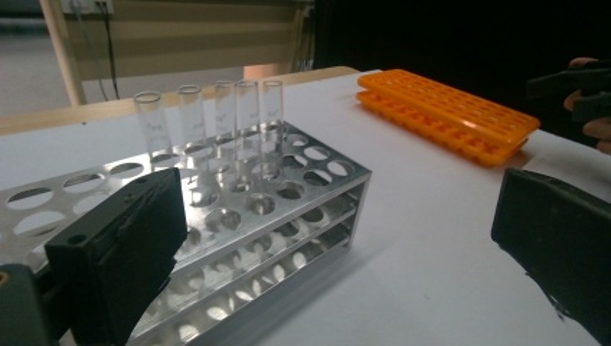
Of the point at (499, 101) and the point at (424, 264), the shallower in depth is the point at (424, 264).
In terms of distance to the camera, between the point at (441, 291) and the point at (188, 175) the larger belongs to the point at (441, 291).
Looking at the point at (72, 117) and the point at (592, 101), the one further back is the point at (72, 117).
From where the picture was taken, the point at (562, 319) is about 22.7 cm away.
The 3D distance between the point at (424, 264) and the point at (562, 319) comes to 10.0 cm.
